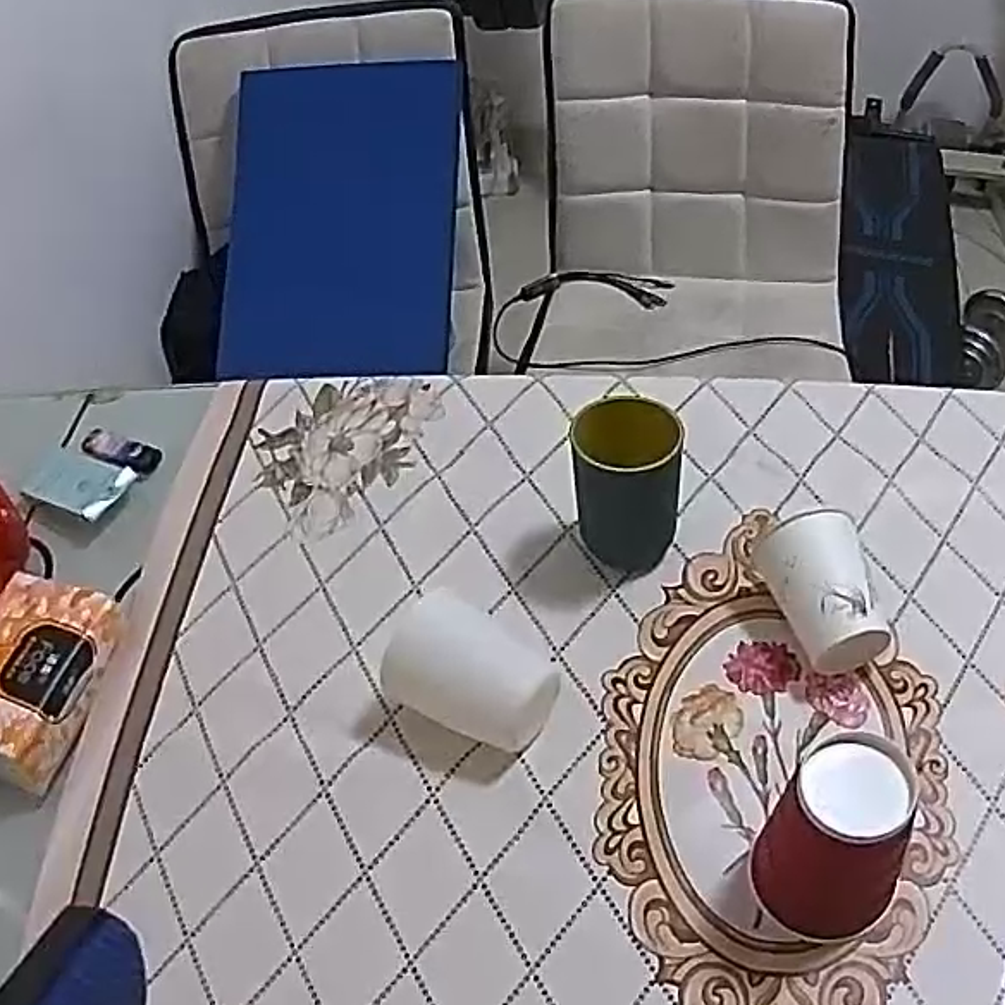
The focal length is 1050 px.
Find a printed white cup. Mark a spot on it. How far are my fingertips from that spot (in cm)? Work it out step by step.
Where the fingertips would meet: pixel (566, 872), depth ≈ 13.1 cm
Printed white cup: pixel (826, 585), depth ≈ 66.2 cm
Ahead = object depth − fingertip depth = 66.2 − 13.1 = 53.1 cm
Right of the fingertips ≈ 16.6 cm
Down from the fingertips ≈ -4.3 cm
Distance = √(ahead² + right² + down²) = √(53.1² + 16.6² + (-4.3)²) = 55.8 cm
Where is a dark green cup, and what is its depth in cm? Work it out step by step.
Location: (625, 482)
Edge pixels: (626, 394), (626, 577)
Apparent size = 577 − 394 = 183 px
True size ≈ 12.7 cm
Depth = focal length × true size ÷ apparent size = 1050 × 12.7 ÷ 183 = 72.9 cm
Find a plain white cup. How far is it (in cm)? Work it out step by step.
Location: (470, 665)
Edge pixels: (389, 637), (552, 706)
Apparent size = √((552 − 389)² + (706 − 637)²) = 177 px
True size ≈ 10.8 cm
Depth = focal length × true size ÷ apparent size = 1050 × 10.8 ÷ 177 = 64.1 cm
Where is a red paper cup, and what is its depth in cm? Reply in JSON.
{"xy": [826, 838], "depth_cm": 50.4}
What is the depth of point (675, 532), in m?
0.747
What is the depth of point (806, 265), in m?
1.442
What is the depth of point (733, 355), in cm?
137.5
